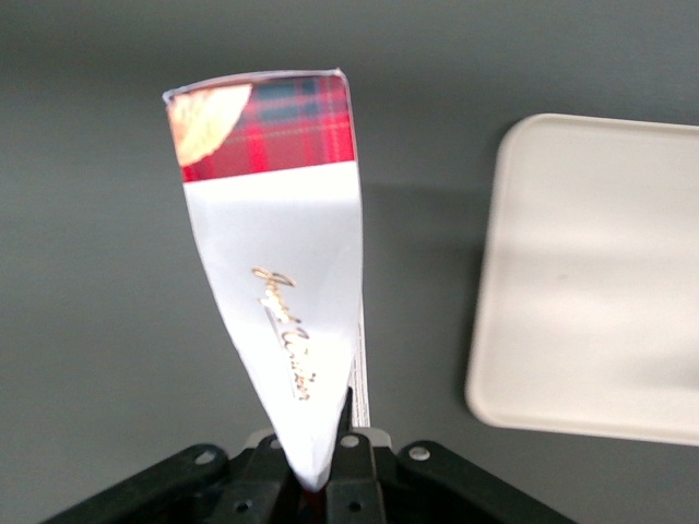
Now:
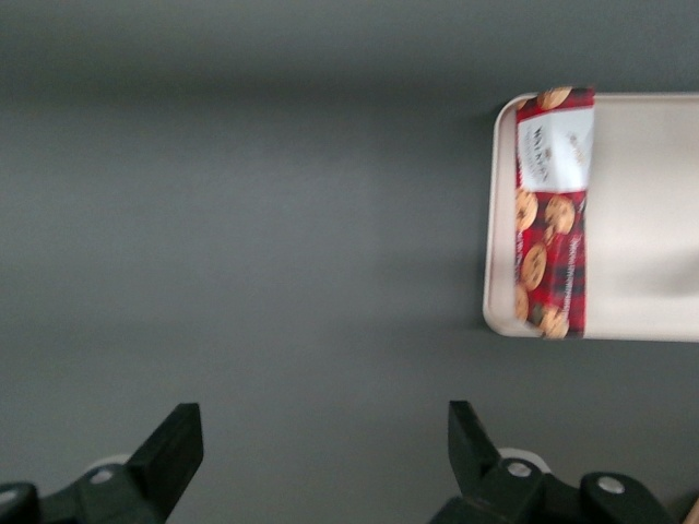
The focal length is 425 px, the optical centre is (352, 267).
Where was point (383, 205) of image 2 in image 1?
hidden
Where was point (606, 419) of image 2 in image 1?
out of view
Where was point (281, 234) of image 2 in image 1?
[195, 277]
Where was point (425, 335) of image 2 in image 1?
[382, 422]
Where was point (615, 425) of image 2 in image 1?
out of view
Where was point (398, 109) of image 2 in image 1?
[363, 121]
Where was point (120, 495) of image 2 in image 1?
on the gripper
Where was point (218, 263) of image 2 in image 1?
[108, 310]
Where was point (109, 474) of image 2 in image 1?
on the gripper
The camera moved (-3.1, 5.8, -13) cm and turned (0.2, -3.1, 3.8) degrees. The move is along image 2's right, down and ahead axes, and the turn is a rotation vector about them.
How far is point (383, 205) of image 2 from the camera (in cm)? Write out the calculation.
Match in image 1: hidden, so can't triangulate
Estimated depth ≈ 49.0 cm
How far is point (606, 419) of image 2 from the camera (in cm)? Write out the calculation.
Match in image 1: out of view, so can't triangulate
Estimated depth ≈ 52.0 cm
